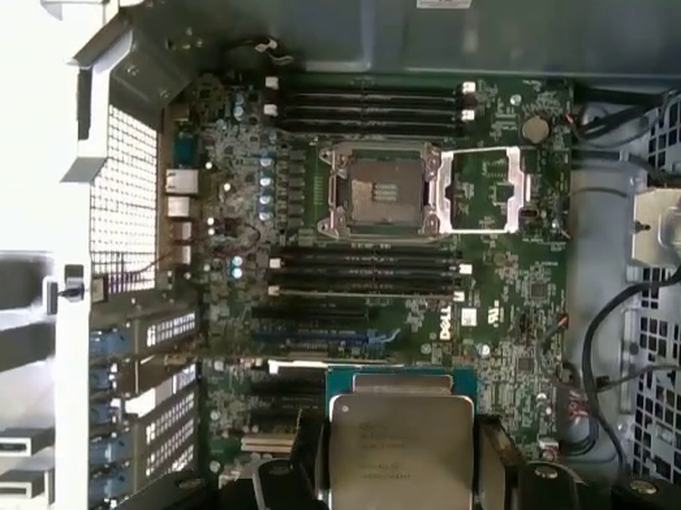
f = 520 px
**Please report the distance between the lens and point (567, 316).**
Around 15.0 in.

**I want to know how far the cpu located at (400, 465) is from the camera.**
Somewhere near 5.9 in.

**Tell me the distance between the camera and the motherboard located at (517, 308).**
Maybe 15.6 in.

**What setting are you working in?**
inside an open computer case

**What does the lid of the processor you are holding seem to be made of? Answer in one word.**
metal

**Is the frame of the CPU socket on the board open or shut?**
The socket's frame is swung open.

